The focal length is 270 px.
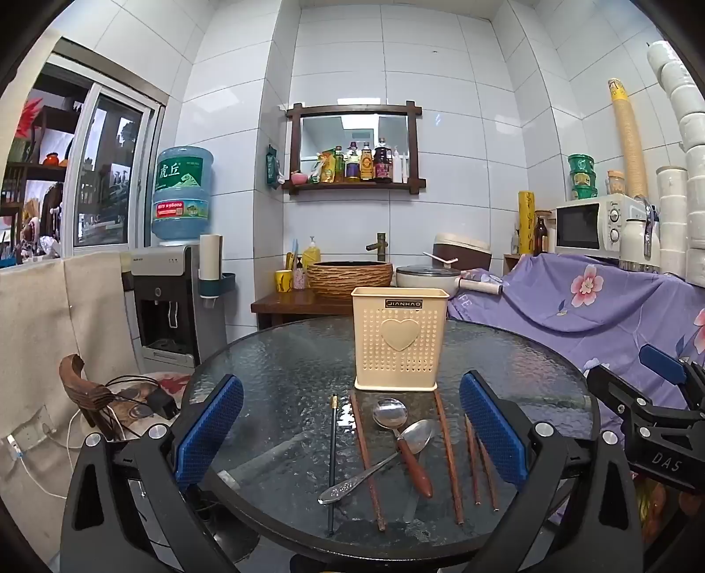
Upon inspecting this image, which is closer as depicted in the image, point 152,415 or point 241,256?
point 152,415

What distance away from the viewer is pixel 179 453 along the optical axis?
0.203 feet

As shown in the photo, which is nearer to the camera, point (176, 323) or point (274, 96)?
point (176, 323)

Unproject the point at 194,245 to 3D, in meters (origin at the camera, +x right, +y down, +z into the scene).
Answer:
(-0.581, -0.187, 0.864)

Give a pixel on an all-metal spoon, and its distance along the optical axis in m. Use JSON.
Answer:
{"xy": [378, 462], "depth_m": 0.254}

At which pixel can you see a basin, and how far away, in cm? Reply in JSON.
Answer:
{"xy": [350, 271], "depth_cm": 105.2}

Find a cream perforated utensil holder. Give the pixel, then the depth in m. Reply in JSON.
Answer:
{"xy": [398, 339], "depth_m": 0.392}

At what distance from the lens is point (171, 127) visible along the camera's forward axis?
0.947m

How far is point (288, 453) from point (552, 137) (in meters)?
1.703

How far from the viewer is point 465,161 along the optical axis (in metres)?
1.333

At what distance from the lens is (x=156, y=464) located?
5.2 cm

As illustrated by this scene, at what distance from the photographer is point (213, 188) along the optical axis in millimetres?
1045

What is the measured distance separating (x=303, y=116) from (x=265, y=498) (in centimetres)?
169.4

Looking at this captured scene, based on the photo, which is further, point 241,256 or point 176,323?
point 241,256

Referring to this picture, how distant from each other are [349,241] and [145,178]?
1.125m

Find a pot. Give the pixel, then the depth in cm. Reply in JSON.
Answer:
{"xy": [425, 275], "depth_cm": 103.1}

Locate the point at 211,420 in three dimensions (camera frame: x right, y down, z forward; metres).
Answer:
(-0.052, 0.046, 0.082)

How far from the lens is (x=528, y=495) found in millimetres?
42

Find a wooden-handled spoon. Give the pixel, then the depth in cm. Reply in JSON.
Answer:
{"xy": [415, 469], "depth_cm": 22.1}

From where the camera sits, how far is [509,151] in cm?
129.1

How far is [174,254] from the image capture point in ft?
2.665

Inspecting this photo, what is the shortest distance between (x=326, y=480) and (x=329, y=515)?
0.159 ft

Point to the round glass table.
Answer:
[282, 352]
